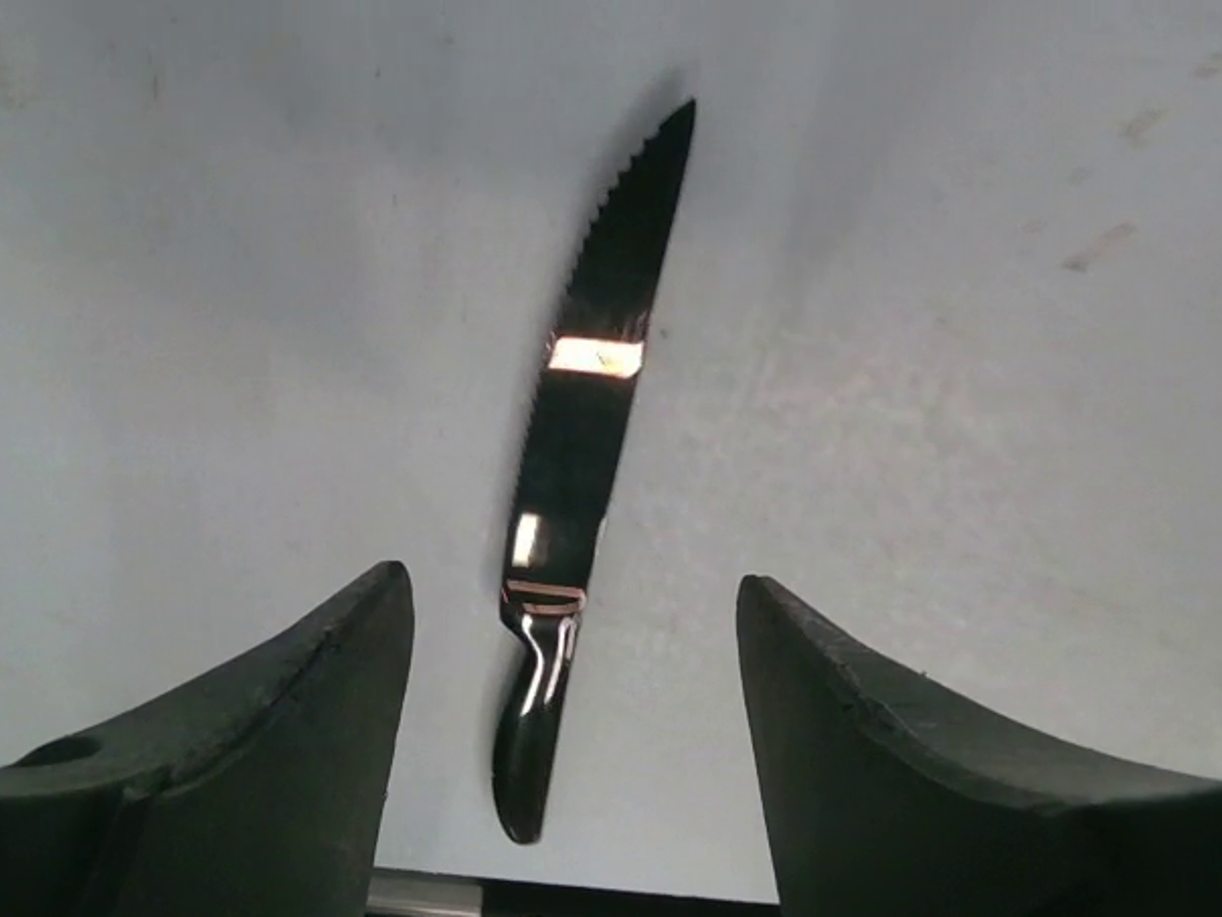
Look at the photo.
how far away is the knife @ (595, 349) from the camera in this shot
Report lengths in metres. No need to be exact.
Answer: 0.16 m
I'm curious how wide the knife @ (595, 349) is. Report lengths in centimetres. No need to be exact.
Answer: 2 cm
